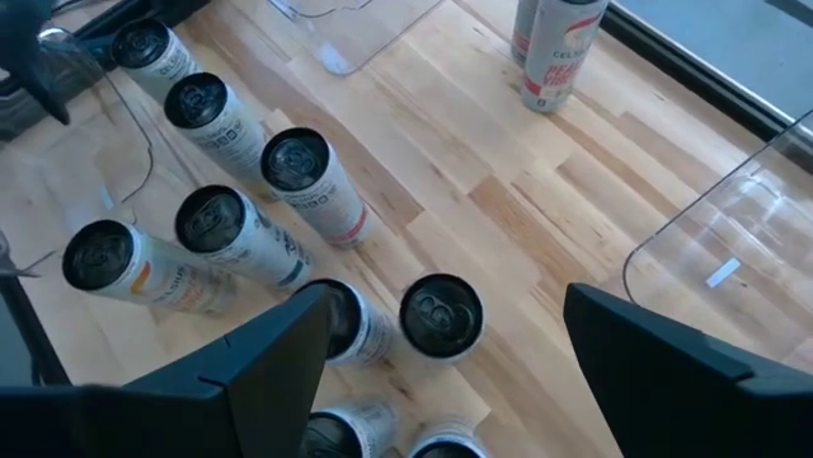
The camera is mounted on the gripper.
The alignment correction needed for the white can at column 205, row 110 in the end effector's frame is 18.2 centimetres to the left and 2.9 centimetres up.
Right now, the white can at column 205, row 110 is 31.2 centimetres from the gripper tips.
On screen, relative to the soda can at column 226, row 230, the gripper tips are lower.
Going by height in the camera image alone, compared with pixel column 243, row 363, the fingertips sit higher.
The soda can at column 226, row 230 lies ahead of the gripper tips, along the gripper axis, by 18.5 centimetres.
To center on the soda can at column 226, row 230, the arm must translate left.
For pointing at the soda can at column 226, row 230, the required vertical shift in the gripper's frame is down.
